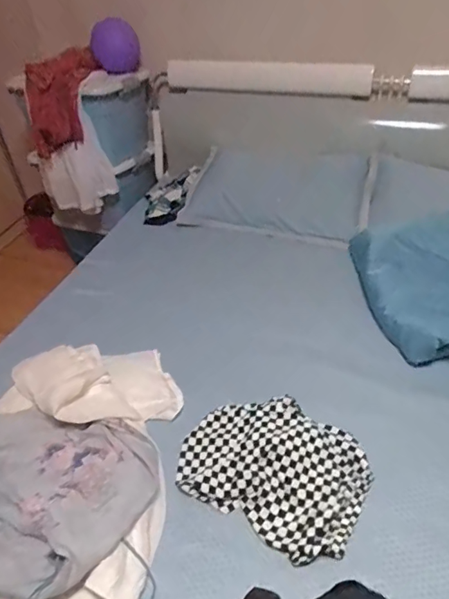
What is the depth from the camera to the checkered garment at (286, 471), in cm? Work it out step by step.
Opposite edges: (192, 430), (351, 536)
Actual size parallel to the image plane ≈ 40.7 cm
Size in pixels = √((351 − 192)² + (536 − 430)²) = 191 px
Focal length ≈ 460 px
Depth = focal length × actual size ÷ size in pixels = 460 × 40.7 ÷ 191 = 98.0 cm
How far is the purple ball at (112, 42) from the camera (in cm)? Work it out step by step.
Opposite edges: (115, 17), (115, 74)
Actual size parallel to the image plane ≈ 19.8 cm
Size in pixels = 74 − 17 = 57 px
Depth = focal length × actual size ÷ size in pixels = 460 × 19.8 ÷ 57 = 159.8 cm
